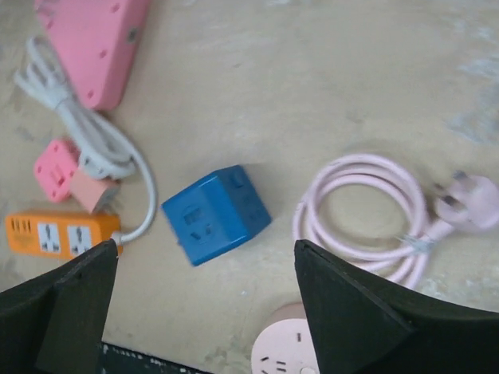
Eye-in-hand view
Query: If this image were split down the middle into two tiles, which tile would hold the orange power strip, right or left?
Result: left
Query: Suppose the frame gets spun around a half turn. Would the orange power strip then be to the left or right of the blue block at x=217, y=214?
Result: right
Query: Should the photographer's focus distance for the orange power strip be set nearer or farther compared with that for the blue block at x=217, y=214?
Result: farther
